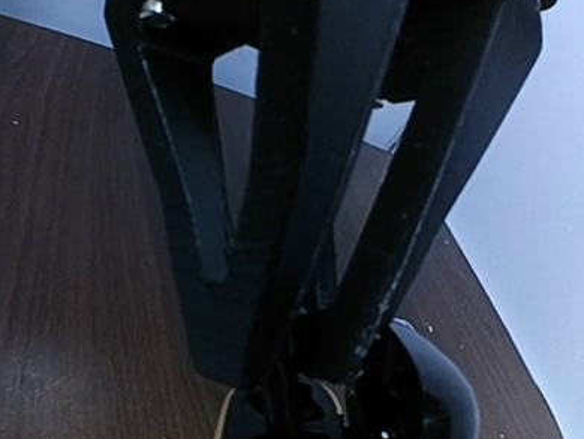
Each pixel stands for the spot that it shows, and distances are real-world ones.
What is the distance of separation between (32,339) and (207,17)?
252 mm

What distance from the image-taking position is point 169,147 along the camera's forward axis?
0.08 metres

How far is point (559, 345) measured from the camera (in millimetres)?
584

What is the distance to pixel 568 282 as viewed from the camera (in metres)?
0.59

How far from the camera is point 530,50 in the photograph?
0.09m

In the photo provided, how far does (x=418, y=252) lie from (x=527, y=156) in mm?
695

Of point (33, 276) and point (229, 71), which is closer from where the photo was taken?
point (33, 276)

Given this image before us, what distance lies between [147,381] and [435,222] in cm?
25.8

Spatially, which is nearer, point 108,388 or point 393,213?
point 393,213

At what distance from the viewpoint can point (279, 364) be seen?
0.260 feet

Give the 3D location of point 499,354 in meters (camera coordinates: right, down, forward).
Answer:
(0.251, 0.161, 0.565)

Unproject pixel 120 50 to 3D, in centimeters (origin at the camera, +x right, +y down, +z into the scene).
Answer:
(-3.2, -3.2, 8.9)

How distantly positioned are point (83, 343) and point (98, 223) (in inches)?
4.19

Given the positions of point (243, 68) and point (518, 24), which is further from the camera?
point (243, 68)

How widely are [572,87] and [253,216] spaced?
732mm

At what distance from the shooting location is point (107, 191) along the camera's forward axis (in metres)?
0.39

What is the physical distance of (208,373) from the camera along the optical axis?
76 millimetres

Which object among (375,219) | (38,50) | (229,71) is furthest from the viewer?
(229,71)

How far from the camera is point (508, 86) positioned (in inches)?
3.30

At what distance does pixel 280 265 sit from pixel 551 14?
81.1cm

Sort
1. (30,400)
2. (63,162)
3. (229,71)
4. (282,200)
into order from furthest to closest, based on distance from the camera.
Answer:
1. (229,71)
2. (63,162)
3. (30,400)
4. (282,200)

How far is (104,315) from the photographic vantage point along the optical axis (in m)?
0.31

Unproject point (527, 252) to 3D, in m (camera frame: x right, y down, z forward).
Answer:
(0.330, 0.045, 0.658)
